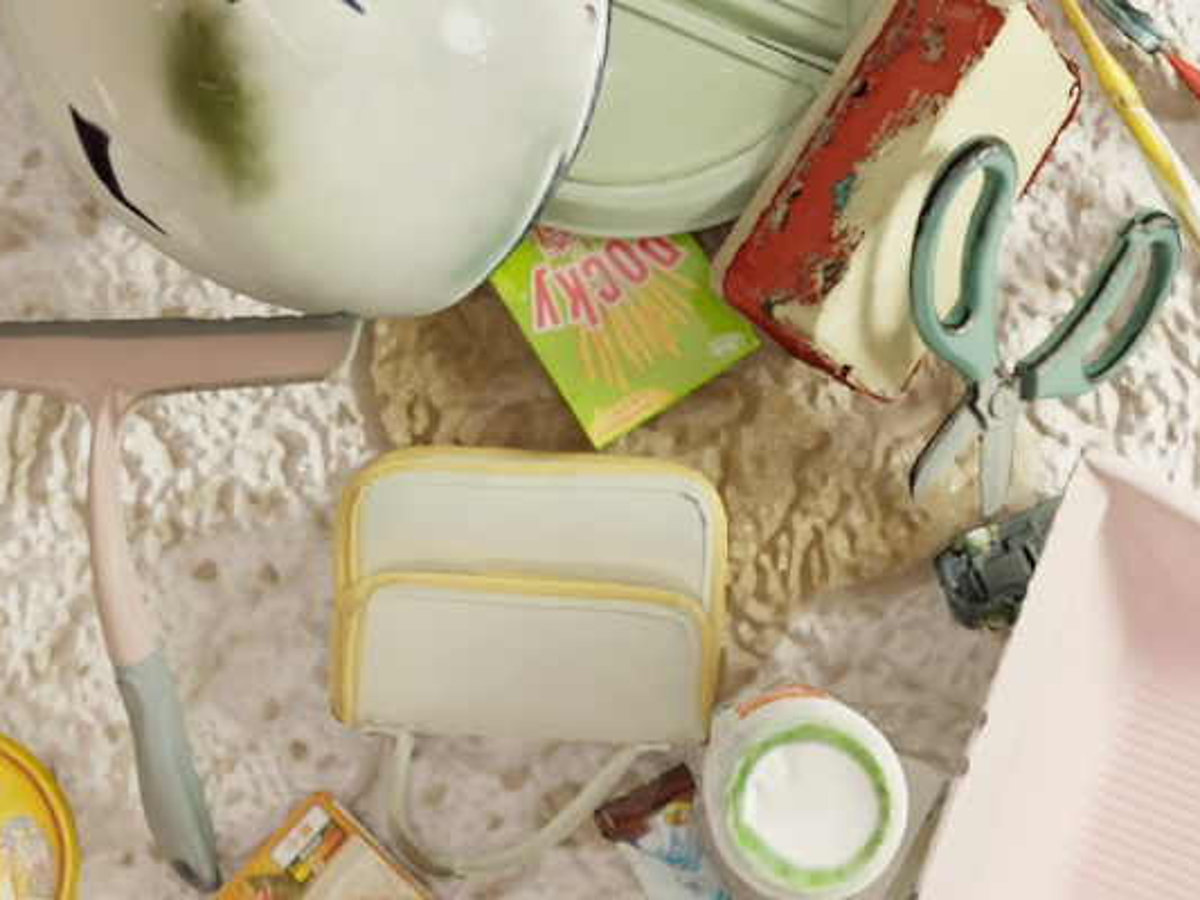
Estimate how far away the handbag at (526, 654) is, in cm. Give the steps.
Opposite edges: (516, 450), (516, 871)
Real size ≈ 17.5 cm
Size in pixels = 871 - 450 = 421 px
Focal length ≈ 2070 px
Distance = focal length * real size / size in pixels = 2070 * 17.5 / 421 = 86.0 cm
